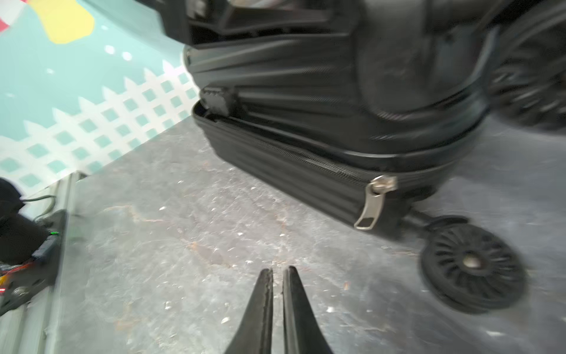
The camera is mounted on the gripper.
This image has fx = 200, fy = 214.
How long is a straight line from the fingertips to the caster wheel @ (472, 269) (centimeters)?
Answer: approximately 14.7cm
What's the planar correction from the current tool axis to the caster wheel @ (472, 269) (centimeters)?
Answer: 13.8cm right, then 3.4cm down
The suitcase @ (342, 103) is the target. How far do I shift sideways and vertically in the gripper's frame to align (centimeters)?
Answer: 4.0cm right, then 6.8cm up
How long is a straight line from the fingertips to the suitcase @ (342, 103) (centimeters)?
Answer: approximately 10.5cm
